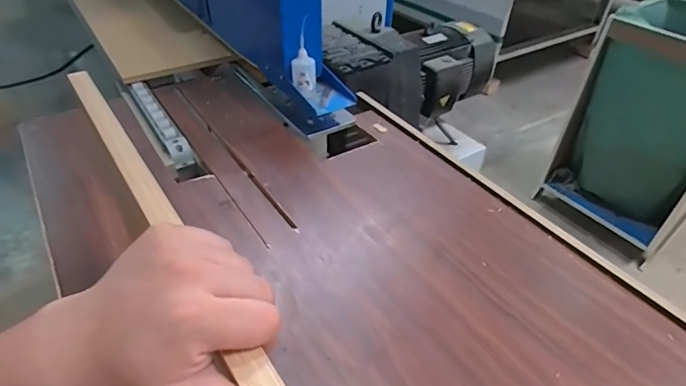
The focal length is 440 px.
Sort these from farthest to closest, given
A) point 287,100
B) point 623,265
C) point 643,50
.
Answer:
point 623,265
point 643,50
point 287,100

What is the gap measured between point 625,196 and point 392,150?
1456 mm

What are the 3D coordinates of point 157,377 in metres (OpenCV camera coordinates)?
(-0.085, 0.084, 0.199)

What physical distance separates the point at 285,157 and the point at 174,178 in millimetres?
224

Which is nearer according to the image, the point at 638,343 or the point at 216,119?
the point at 638,343

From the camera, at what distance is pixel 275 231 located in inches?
28.42

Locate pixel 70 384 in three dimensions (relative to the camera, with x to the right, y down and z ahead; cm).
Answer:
(-13.4, 9.4, 21.5)

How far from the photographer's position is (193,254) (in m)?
0.217

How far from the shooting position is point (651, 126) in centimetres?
166.9

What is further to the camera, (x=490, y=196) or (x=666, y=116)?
(x=666, y=116)

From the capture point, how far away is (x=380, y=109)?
1.023 m

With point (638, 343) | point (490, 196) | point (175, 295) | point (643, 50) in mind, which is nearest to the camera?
point (175, 295)

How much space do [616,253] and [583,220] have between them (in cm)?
19.2

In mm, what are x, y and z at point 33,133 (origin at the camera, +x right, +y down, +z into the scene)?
(-633, -123, 897)

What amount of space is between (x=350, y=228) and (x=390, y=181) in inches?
5.32

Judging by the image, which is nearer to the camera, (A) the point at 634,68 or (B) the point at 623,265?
(A) the point at 634,68

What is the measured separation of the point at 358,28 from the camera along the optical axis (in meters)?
1.310

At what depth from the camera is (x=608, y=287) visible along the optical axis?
66.1 centimetres

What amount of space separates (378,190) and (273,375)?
1.987ft

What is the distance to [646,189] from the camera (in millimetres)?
1755

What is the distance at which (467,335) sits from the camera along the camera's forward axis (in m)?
0.595

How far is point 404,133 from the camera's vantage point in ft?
3.167

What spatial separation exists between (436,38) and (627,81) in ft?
2.703
